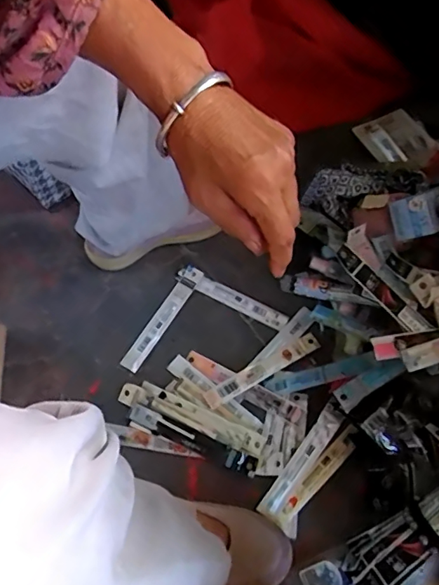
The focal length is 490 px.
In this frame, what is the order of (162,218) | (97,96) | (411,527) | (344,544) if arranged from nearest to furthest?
(97,96) → (411,527) → (344,544) → (162,218)

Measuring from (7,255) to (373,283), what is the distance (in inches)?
21.18

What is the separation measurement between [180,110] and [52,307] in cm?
49.6

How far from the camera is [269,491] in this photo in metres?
0.598

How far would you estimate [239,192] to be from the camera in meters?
0.296

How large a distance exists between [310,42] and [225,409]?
2.165ft

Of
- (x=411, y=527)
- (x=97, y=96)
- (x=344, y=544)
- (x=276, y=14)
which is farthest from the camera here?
(x=276, y=14)

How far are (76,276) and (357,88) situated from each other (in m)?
0.636

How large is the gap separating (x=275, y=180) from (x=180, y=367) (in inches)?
16.86

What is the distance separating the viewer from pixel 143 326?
0.702 metres

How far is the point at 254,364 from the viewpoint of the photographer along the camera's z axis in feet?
2.237

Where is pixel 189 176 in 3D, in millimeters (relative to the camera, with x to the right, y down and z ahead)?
(-18, -71, 304)

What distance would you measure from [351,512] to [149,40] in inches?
22.46

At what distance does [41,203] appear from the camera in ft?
2.560

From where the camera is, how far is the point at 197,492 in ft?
1.993

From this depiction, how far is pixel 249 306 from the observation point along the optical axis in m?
0.721

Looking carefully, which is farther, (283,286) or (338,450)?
(283,286)

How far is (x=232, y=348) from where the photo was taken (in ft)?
2.284

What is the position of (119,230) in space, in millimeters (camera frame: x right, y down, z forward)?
(-129, -79, 642)

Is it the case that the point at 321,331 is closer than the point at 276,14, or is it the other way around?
the point at 321,331

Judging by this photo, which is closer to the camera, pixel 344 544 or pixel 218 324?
pixel 344 544

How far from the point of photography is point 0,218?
0.791 metres

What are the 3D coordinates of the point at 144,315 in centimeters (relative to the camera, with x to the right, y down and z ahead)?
(-10.8, 3.3, 71.1)
